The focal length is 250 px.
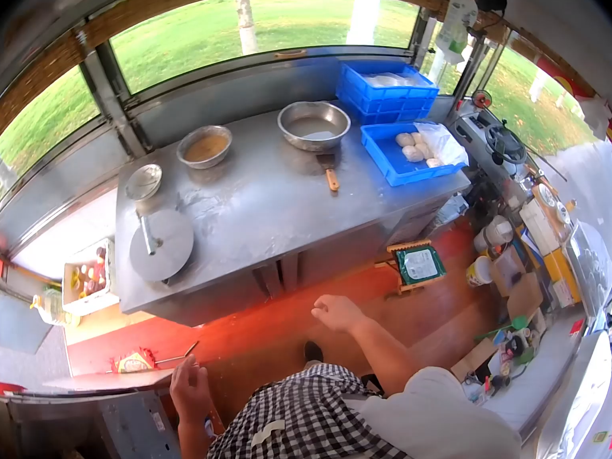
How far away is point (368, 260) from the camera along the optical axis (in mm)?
1519

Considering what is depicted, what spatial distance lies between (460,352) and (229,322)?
1.585 metres

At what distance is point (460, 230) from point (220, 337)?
2.077 meters

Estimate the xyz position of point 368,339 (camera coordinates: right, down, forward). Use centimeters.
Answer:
(12.1, 21.0, 42.9)

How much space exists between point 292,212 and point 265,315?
822 millimetres

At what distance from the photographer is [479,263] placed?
4.813 feet

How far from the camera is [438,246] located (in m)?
1.737

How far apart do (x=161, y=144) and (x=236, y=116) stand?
0.397m

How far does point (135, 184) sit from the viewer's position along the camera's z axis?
2.605ft

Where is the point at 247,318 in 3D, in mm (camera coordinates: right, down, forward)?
(-355, 535, 1388)

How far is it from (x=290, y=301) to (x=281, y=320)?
125mm

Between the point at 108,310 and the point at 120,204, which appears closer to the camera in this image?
the point at 120,204

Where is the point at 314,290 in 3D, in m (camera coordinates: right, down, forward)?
(0.053, 0.359, 1.426)

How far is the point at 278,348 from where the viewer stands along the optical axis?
4.308 ft

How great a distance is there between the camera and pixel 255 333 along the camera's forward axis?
1.350 m

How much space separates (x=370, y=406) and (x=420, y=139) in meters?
1.104

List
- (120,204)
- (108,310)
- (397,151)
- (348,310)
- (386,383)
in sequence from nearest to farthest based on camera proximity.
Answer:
1. (386,383)
2. (348,310)
3. (120,204)
4. (397,151)
5. (108,310)

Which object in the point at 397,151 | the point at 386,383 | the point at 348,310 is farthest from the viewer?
the point at 397,151

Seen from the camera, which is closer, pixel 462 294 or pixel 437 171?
pixel 437 171

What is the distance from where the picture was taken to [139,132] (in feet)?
2.693

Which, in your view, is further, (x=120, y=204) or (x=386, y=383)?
(x=120, y=204)

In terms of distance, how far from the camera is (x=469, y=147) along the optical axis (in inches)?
67.08

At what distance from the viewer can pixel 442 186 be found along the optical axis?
103.1 cm
